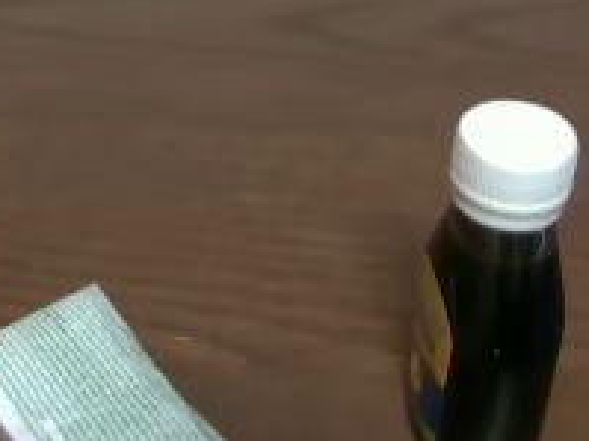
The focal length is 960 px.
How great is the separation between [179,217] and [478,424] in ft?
0.516

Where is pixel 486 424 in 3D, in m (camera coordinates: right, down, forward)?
(0.051, 0.054, 0.275)

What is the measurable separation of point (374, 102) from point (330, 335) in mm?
154

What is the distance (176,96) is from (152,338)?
158 millimetres

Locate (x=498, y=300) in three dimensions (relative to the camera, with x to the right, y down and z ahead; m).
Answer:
(0.051, 0.019, 0.252)

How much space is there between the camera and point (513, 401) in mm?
268

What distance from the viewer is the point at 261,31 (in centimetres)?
51.0

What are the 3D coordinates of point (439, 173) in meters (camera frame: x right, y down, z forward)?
(0.060, -0.021, 0.414)

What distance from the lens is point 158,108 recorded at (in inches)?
17.71

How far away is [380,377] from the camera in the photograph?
1.066 ft

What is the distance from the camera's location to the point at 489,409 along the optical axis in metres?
0.270

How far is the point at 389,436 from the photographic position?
1.008ft

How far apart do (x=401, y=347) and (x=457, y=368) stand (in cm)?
7.1

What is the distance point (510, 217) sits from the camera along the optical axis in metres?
0.237

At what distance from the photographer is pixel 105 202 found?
392 millimetres

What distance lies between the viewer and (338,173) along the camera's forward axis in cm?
41.2

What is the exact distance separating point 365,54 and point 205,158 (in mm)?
119

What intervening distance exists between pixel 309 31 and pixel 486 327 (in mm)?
288
